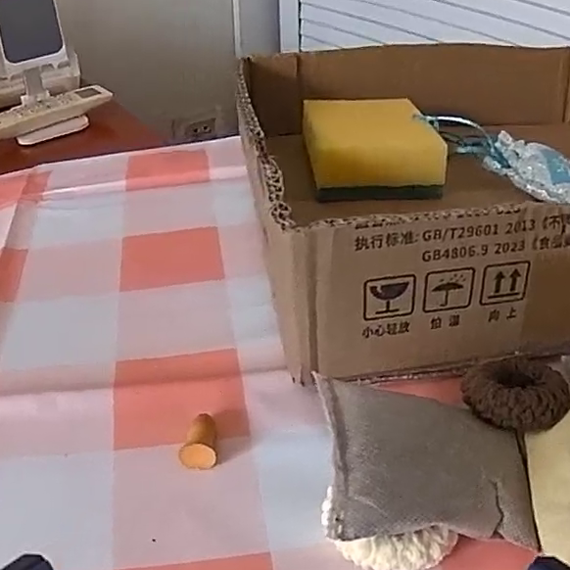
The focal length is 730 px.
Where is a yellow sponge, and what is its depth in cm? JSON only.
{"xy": [374, 147], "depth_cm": 36.3}
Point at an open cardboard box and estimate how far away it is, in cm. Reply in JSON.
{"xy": [495, 311], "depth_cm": 28.7}
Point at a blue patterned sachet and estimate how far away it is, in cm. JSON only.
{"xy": [544, 174], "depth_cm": 36.1}
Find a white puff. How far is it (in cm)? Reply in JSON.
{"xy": [397, 551], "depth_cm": 22.7}
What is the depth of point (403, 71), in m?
0.451
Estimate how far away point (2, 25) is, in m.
0.616
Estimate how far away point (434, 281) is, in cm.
27.1
